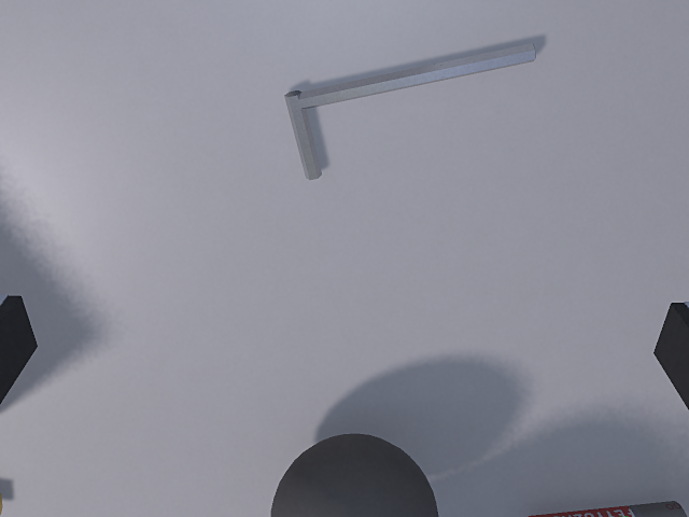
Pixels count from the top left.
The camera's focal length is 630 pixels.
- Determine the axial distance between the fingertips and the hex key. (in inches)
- Estimated 4.1 inches.
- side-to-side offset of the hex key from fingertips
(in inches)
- 0.4 inches right, more or less.
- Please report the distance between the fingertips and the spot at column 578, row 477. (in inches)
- The spot at column 578, row 477 is 9.4 inches away.
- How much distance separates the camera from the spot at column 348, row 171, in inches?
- That's 8.0 inches.
